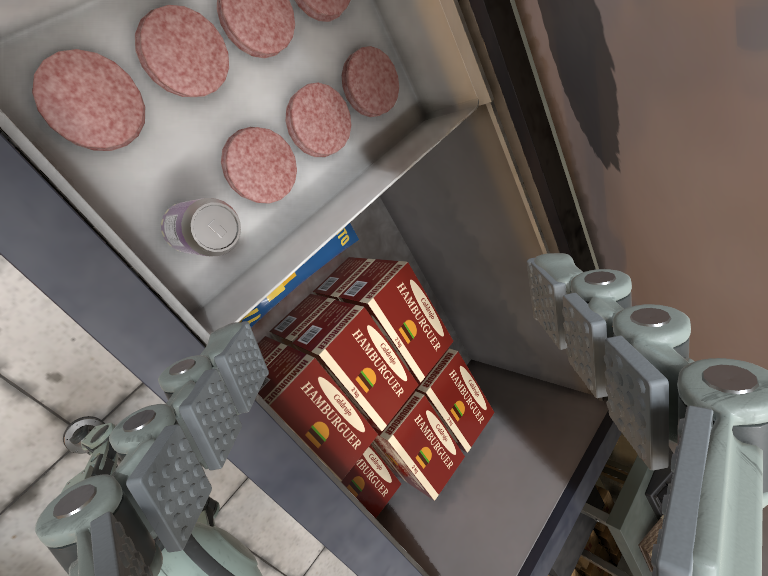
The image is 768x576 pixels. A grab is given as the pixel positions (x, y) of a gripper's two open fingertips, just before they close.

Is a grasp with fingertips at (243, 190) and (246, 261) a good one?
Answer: No

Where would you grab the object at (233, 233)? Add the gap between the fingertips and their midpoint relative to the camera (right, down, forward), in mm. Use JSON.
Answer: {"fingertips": [[202, 189], [208, 264]], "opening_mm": 86, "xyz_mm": [-207, -70, 518]}

